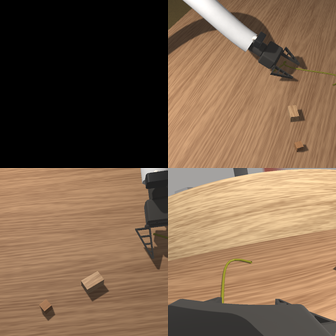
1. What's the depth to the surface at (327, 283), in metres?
Approximately 0.193m.
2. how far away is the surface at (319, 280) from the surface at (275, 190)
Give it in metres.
Approximately 0.527m.
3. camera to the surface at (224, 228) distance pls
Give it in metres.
Approximately 0.674m.
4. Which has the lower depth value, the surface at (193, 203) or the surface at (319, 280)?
The surface at (319, 280).
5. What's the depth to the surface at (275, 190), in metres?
Approximately 0.609m.
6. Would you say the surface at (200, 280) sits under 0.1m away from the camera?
No.
